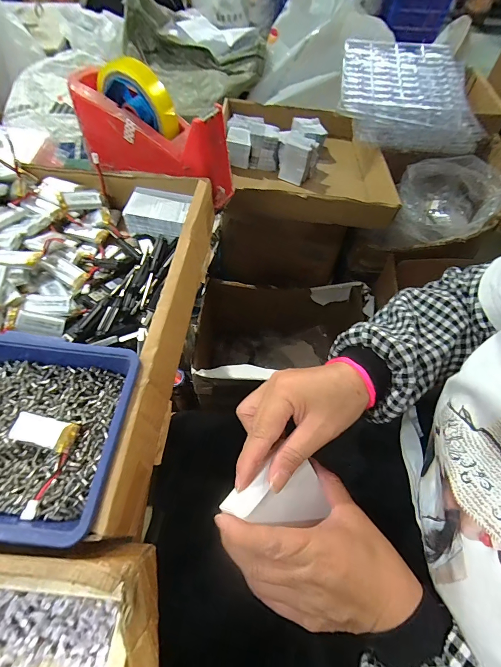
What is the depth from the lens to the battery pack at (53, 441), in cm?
20.7
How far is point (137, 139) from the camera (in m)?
0.329
